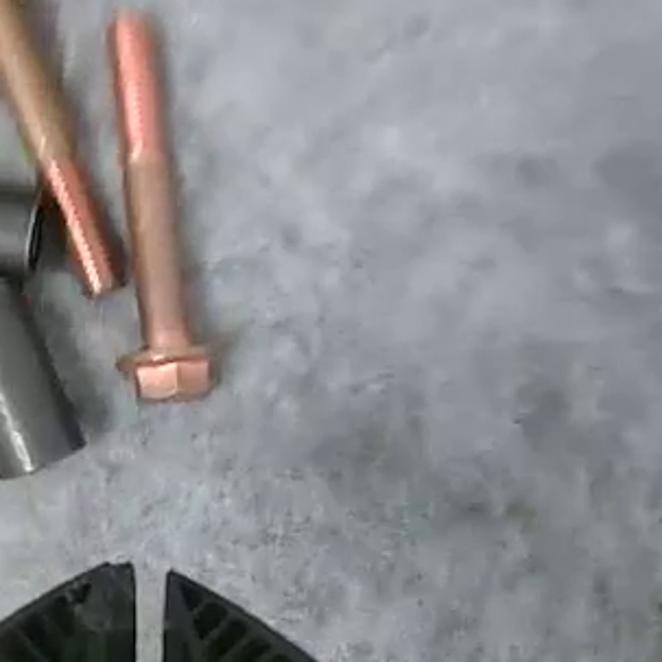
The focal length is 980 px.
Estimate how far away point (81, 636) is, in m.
0.115
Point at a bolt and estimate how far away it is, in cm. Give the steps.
Position in the image: (149, 204)
Edge pixels: (156, 34), (168, 401)
Size in the image = sqrt((168 - 156)^2 + (401 - 34)^2) = 367 px
Physical size: about 7.6 cm
Distance = focal length * physical size / size in the image = 980 * 7.6 / 367 = 20.3 cm
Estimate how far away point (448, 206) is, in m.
0.206
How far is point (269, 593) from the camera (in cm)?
20.4
